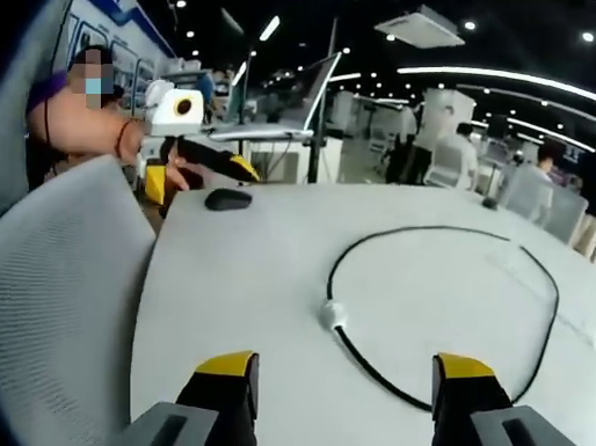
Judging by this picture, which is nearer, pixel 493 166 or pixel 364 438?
pixel 364 438

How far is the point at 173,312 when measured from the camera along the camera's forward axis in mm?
227

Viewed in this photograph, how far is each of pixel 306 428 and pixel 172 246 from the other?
12.29 inches

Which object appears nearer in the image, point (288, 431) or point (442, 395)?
point (442, 395)

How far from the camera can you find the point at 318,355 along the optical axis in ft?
0.648

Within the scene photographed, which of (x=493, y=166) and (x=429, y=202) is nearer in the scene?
(x=429, y=202)

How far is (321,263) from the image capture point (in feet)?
1.098

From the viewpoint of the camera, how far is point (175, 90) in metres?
0.247

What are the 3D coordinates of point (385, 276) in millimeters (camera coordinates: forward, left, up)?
(314, -119, -73)

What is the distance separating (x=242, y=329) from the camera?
8.64 inches

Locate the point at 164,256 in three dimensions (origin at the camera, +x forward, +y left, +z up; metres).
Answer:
(0.317, 0.197, -0.045)

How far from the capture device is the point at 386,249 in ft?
1.251

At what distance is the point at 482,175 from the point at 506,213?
2540 mm

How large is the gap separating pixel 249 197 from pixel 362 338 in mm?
368

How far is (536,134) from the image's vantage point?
2849mm

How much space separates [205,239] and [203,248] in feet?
0.092

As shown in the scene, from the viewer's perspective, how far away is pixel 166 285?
0.264 meters

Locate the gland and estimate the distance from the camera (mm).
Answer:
[333,313], 226 mm
